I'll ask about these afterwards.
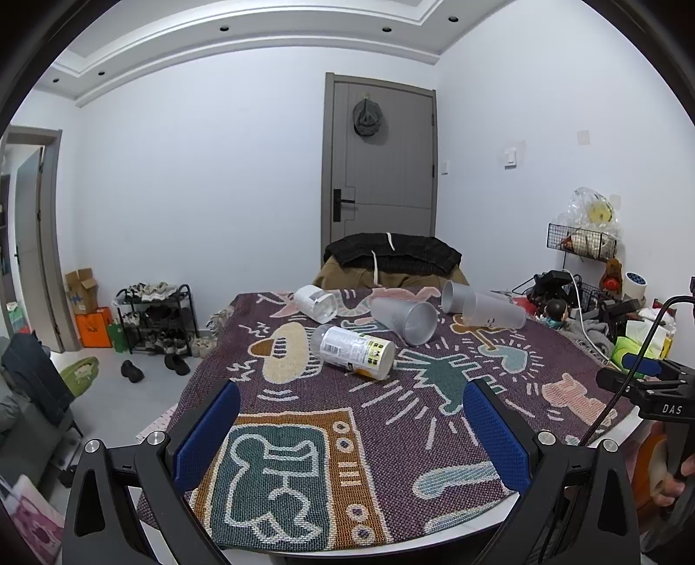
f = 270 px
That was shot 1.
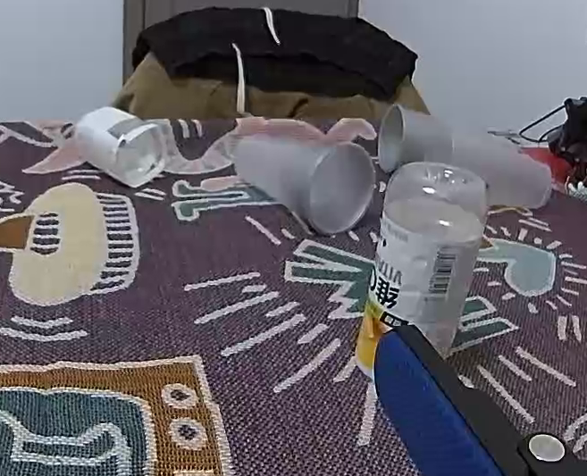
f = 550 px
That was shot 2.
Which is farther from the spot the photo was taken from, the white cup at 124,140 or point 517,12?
Point 517,12 is more distant.
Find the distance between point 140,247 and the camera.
17.7 inches from the camera.
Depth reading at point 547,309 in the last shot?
Looks like 17.0 inches.
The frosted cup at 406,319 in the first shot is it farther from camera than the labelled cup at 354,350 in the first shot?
yes
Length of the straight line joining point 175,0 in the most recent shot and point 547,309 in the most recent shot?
My estimate is 65.1 inches.
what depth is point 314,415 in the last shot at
Its depth is about 12.1 inches.
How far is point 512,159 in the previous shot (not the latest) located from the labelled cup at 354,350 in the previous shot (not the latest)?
Looks like 51.9 inches.
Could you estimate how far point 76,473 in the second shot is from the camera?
About 9.4 inches from the camera.
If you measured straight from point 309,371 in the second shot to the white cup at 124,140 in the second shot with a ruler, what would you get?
Looks like 12.5 inches.
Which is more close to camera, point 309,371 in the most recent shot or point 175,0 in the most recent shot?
Should be point 309,371 in the most recent shot.
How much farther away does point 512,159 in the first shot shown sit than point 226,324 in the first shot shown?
Depth difference is 21.5 inches.
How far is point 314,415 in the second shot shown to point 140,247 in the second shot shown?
approx 8.7 inches
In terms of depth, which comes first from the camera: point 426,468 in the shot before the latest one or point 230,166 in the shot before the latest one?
It looks like point 426,468 in the shot before the latest one is nearer.
